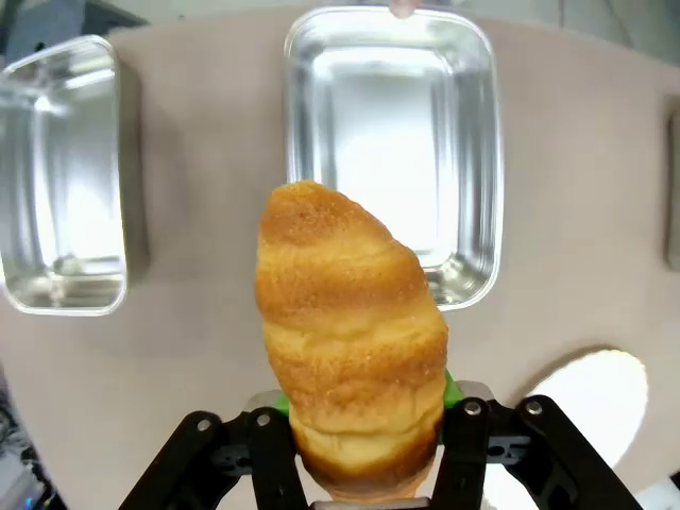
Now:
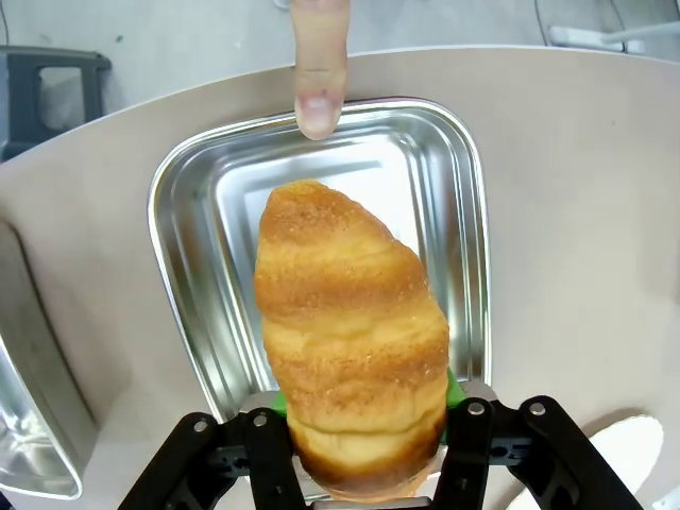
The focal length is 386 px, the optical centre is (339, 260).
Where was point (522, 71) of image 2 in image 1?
[525, 37]
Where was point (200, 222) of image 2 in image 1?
[306, 75]
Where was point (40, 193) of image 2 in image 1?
[173, 51]
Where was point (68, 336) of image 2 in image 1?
[156, 165]
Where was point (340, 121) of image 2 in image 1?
[412, 21]
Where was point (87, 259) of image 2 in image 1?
[198, 102]
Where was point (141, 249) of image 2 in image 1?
[247, 100]
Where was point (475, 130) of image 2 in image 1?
[491, 66]
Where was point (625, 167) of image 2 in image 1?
[602, 118]
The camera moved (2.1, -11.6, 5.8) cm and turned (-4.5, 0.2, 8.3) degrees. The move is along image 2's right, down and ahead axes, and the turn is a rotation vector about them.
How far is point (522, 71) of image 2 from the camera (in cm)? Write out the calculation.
Match in image 1: (525, 37)
Lens distortion: too large to triangulate
Estimated depth: about 17.8 cm
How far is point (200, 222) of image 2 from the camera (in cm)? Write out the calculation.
Match in image 1: (306, 75)
Lens distortion: too large to triangulate
Estimated depth: about 16.2 cm
